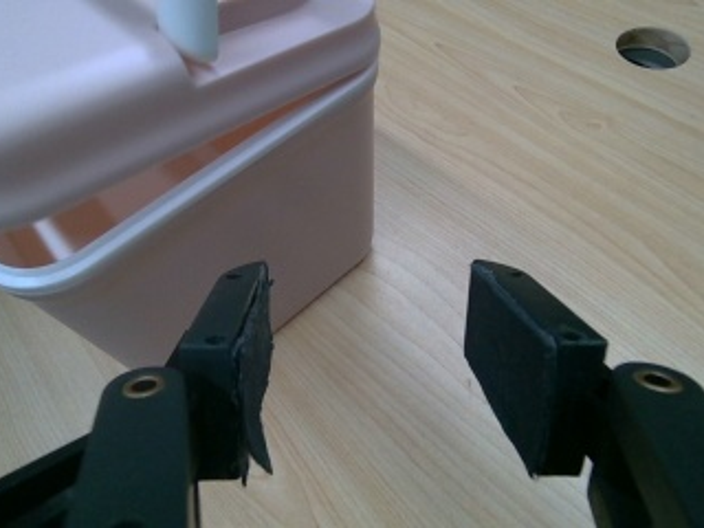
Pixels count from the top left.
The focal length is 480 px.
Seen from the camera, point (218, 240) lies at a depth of 17.6 centimetres.
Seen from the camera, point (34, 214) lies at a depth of 12.6 centimetres.
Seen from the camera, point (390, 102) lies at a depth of 35.4 centimetres.
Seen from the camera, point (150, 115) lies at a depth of 13.4 centimetres.
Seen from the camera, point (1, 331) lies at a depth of 27.5 centimetres.
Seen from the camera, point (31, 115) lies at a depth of 11.7 centimetres.
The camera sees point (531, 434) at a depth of 7.9 centimetres.
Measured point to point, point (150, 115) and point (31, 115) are 3.0 centimetres apart.
